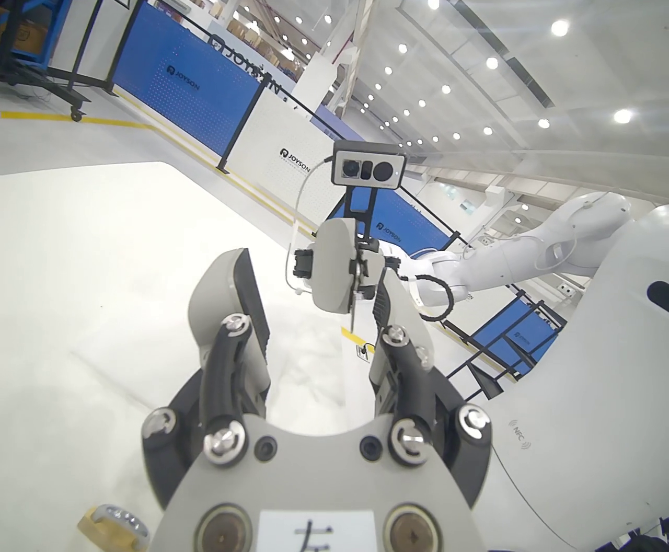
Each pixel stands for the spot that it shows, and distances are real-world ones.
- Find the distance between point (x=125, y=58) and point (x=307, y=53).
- Approx. 179in
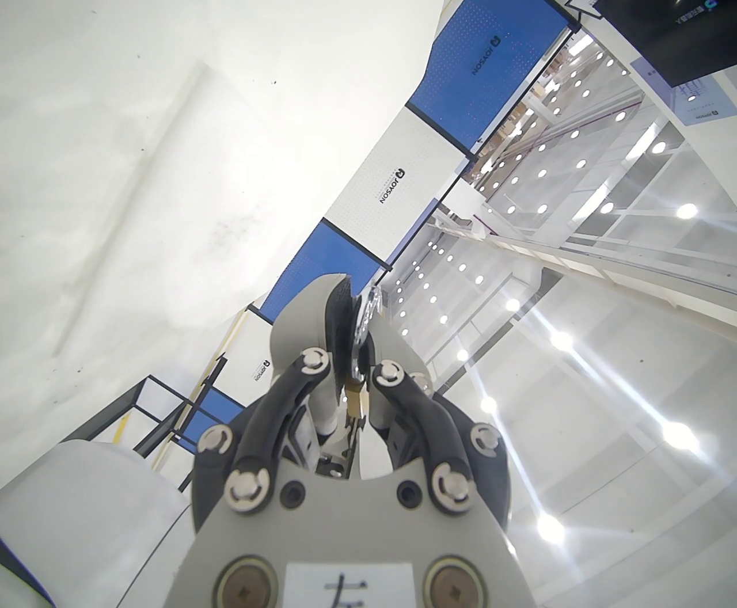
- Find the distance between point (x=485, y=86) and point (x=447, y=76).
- Approx. 16in
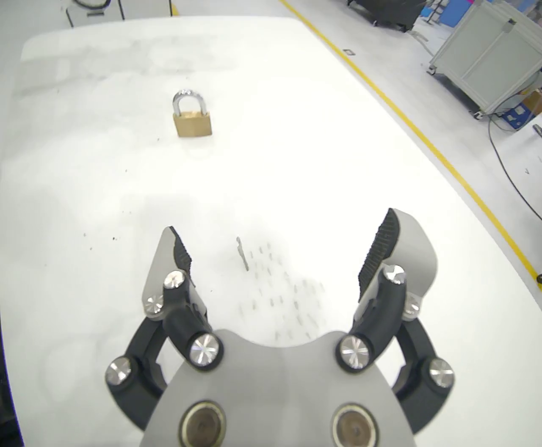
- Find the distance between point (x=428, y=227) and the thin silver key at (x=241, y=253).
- Approx. 10in
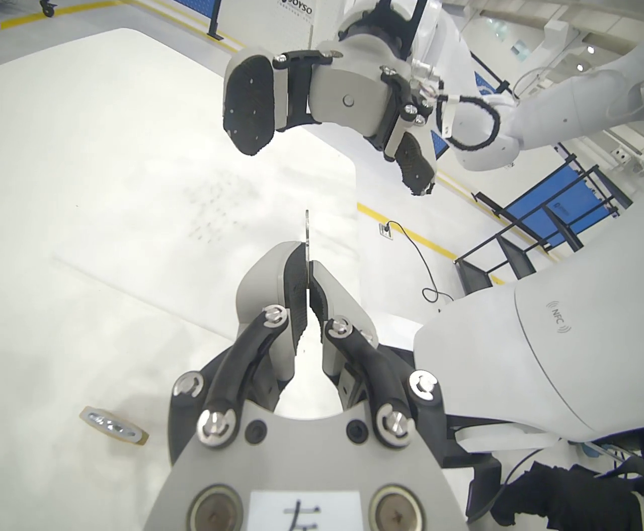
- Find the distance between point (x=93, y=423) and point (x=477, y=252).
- Approx. 134in
